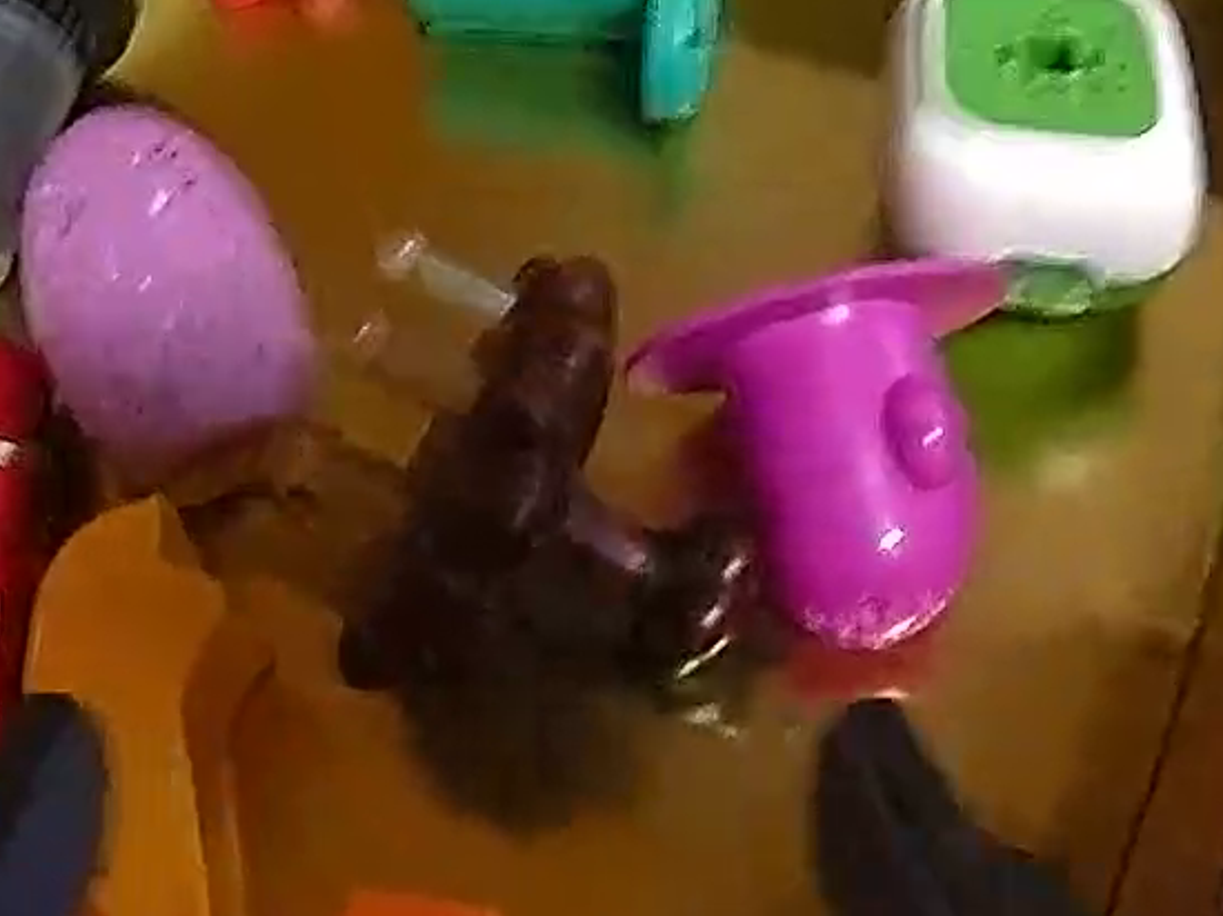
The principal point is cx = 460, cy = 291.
Q1. Taking the camera as the origin, where is the purple egg? Express it as x, y, z in meters along x right, y forward, z up.
A1. (-0.045, 0.211, 0.011)

